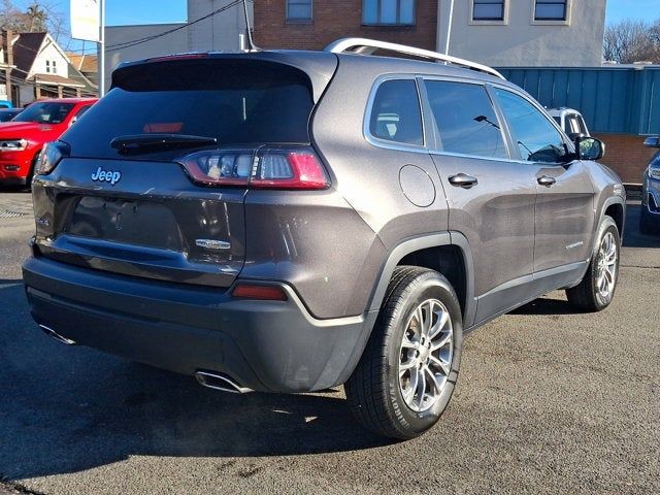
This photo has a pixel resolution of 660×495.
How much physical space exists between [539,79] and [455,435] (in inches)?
665

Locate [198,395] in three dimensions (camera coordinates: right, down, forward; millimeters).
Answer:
(-761, 857, 4102)

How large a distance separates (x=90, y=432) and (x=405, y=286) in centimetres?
176

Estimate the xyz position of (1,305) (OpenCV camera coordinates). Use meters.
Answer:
(-2.69, 0.48, 5.80)

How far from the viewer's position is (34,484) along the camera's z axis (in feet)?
10.2

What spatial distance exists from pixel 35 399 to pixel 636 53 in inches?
2869

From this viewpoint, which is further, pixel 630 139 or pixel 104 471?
pixel 630 139

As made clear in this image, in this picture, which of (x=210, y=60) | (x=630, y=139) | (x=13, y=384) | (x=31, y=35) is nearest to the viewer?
(x=210, y=60)

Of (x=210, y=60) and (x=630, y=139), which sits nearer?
(x=210, y=60)

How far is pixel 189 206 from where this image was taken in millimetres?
2984

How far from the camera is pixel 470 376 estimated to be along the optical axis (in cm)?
441

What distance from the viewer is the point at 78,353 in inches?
188

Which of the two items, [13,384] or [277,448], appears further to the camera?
[13,384]

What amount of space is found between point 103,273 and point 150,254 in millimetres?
304

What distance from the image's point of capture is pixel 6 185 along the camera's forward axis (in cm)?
1373

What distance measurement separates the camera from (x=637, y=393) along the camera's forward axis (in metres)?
4.17

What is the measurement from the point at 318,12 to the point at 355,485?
25.6 meters

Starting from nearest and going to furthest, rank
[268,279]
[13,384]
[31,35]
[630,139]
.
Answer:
1. [268,279]
2. [13,384]
3. [630,139]
4. [31,35]

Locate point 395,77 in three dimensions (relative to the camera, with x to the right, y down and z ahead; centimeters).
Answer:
(34, -87, 365)

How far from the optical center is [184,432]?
142 inches

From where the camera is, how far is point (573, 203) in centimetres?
514

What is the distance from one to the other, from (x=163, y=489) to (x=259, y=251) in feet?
3.68

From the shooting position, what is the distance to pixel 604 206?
5703mm
